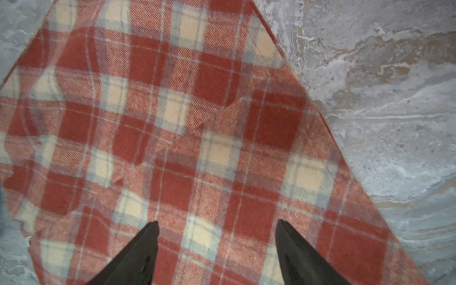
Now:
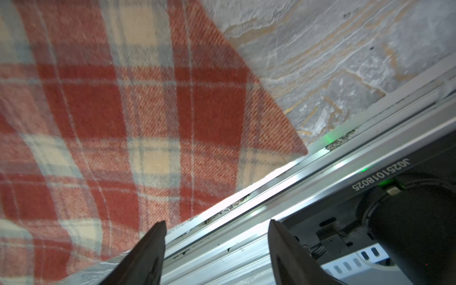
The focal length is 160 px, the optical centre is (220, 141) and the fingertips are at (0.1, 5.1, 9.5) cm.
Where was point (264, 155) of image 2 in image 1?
out of view
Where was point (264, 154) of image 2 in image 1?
out of view
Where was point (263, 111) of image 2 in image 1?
[403, 268]
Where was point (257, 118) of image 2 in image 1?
[398, 272]
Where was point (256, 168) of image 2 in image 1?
out of view
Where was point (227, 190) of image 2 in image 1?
out of view
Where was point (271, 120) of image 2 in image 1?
[412, 280]
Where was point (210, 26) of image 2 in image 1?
[366, 197]
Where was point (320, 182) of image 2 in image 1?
out of view
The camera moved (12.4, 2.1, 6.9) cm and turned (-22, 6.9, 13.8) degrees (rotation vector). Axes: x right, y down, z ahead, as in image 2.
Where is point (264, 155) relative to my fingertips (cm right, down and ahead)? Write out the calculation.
Match in image 1: out of view, so can't triangulate
Estimated depth ~ 12.5 cm
Right of the camera = (x - centre x) * depth / focal length = (264 - 220) * 12.5 / 160 = 3.4 cm
Down from the camera = (y - centre y) * depth / focal length = (155 - 141) * 12.5 / 160 = 1.1 cm
Offset = (right, down, depth) - fingertips = (3.4, 1.1, 12.5) - (0.1, 5.1, 9.5) = (3.3, -4.0, 3.0) cm
Between the fingers? no
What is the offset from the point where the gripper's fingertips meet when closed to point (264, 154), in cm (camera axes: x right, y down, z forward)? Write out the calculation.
Match in image 1: out of view, so can't triangulate
Estimated depth ~ 12.4 cm
Right of the camera = (x - centre x) * depth / focal length = (264 - 220) * 12.4 / 160 = 3.4 cm
Down from the camera = (y - centre y) * depth / focal length = (154 - 141) * 12.4 / 160 = 1.0 cm
Offset = (right, down, depth) - fingertips = (3.4, 1.0, 12.4) - (0.1, 5.1, 9.5) = (3.3, -4.1, 2.9) cm
Between the fingers? no
